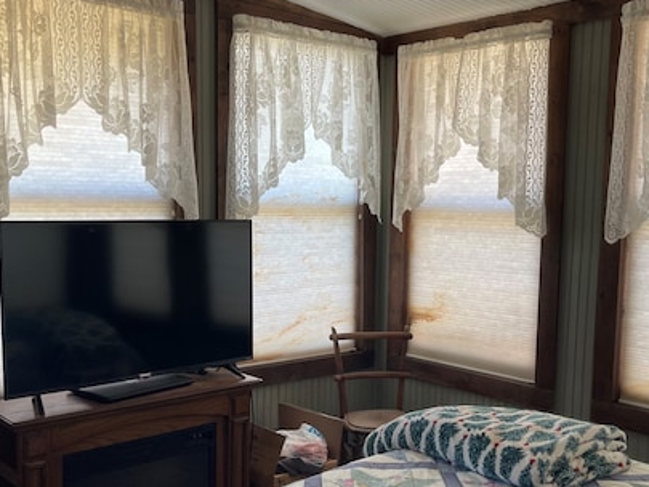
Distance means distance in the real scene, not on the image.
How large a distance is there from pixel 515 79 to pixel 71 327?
7.40ft

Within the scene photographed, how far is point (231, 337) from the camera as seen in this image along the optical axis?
10.7 ft

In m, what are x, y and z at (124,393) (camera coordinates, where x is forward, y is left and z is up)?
(2.85, 0.76, -0.57)

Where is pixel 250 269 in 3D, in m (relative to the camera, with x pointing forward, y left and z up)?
(3.29, 0.32, -0.12)

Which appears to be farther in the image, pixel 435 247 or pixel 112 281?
pixel 435 247

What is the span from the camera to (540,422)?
2255mm

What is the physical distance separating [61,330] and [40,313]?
3.9 inches

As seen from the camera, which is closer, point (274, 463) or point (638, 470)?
point (638, 470)

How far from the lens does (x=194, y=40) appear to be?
137 inches

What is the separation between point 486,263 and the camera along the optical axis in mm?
3824

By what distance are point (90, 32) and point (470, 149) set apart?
1.89m

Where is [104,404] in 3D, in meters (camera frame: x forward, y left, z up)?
(2.74, 0.80, -0.59)

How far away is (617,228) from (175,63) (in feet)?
6.66

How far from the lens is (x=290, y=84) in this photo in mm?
3756

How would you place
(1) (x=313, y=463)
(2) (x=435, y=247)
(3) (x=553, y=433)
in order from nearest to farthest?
(3) (x=553, y=433), (1) (x=313, y=463), (2) (x=435, y=247)

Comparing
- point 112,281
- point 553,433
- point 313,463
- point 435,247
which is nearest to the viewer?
point 553,433

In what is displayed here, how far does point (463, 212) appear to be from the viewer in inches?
154

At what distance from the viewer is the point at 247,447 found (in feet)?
10.5

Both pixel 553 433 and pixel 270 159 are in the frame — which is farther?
pixel 270 159

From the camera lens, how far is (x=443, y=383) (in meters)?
3.98

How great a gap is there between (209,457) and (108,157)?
133 cm

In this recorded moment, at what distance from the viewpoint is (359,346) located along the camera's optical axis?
428cm

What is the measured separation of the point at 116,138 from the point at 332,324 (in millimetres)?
1596
